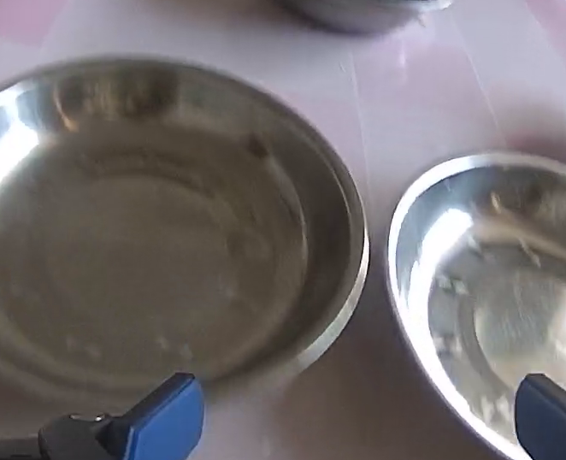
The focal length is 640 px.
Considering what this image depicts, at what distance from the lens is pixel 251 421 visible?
0.239 m

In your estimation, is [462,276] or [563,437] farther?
[462,276]

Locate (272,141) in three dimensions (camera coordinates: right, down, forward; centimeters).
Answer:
(-0.6, -4.3, 31.2)

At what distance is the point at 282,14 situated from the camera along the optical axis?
0.447 meters

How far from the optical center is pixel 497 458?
24.6cm

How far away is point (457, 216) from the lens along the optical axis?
0.312 m

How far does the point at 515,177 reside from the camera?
32.0cm

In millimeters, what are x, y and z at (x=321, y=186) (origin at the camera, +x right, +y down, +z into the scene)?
(18, -20, 295)

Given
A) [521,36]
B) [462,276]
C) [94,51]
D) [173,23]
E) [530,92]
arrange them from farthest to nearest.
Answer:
1. [521,36]
2. [530,92]
3. [173,23]
4. [94,51]
5. [462,276]

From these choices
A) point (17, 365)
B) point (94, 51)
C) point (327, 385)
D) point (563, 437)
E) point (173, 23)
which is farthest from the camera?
point (173, 23)

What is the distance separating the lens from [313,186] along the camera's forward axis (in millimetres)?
298

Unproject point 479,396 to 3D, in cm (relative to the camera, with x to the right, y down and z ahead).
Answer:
(8.5, 7.4, 26.4)

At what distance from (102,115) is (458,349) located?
20.6 cm

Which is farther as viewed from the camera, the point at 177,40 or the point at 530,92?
the point at 530,92

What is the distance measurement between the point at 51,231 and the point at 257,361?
0.114 m

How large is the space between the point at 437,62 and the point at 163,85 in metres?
0.227

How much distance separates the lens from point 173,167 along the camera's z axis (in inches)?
12.48

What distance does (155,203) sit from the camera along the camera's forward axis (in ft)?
0.989

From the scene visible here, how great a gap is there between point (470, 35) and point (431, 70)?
89mm

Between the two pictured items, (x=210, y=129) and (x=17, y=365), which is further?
(x=210, y=129)

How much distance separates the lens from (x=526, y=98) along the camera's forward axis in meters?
0.448

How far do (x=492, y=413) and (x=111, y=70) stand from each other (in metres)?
0.245

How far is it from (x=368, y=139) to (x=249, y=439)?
0.200 metres
